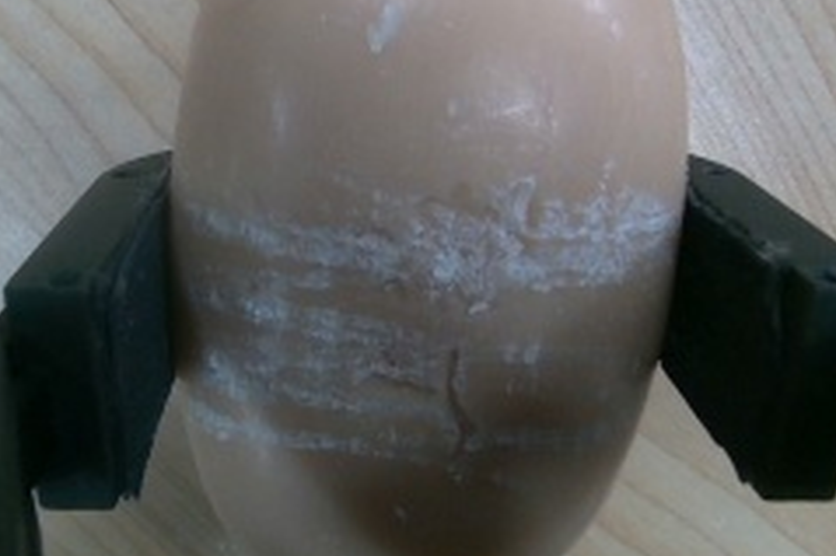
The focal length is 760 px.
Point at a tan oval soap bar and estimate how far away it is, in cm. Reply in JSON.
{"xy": [428, 180], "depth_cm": 6.5}
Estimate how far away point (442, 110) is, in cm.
6.4
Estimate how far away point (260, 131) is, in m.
0.067
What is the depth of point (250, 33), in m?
0.067
